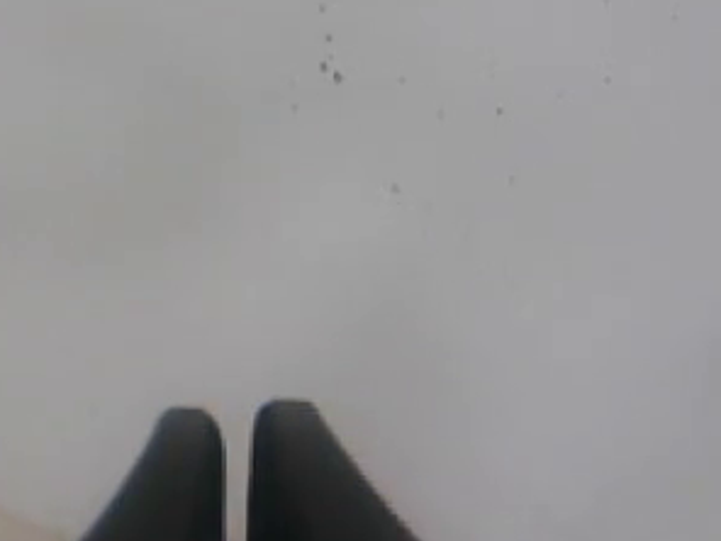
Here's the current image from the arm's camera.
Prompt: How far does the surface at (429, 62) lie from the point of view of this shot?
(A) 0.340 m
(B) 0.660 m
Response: (B) 0.660 m

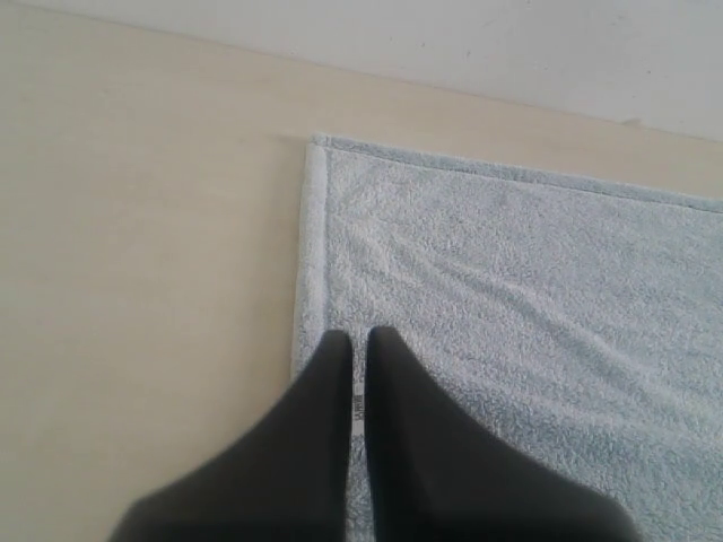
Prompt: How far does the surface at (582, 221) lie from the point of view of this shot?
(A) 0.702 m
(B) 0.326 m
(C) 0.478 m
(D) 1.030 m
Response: (C) 0.478 m

